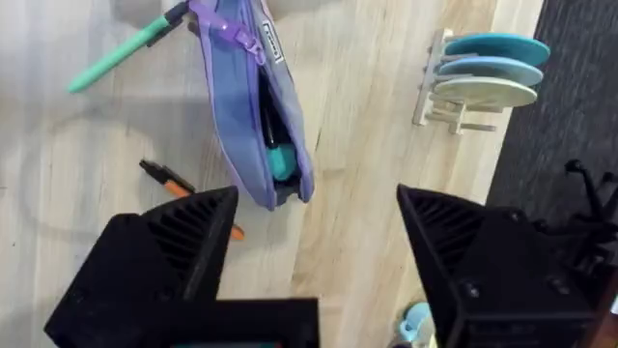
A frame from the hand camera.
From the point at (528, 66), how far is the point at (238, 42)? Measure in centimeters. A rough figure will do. Close to 30cm.
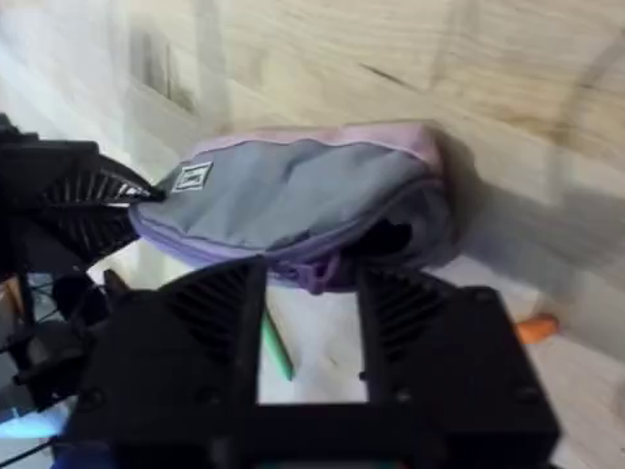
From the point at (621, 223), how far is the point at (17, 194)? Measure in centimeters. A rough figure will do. Close to 34cm.
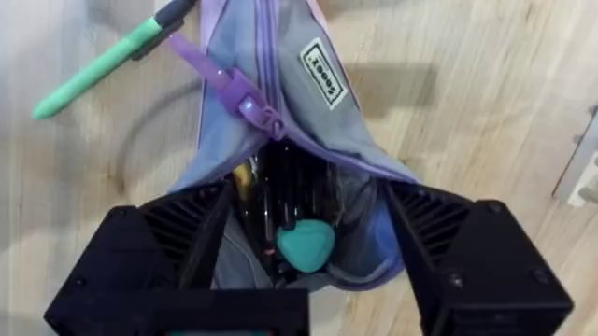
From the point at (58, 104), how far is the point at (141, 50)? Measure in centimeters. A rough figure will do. Close to 7cm.
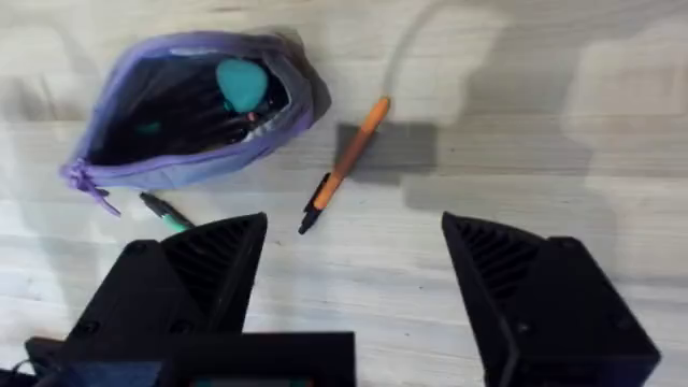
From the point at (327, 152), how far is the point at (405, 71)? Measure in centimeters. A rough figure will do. Close to 9cm.
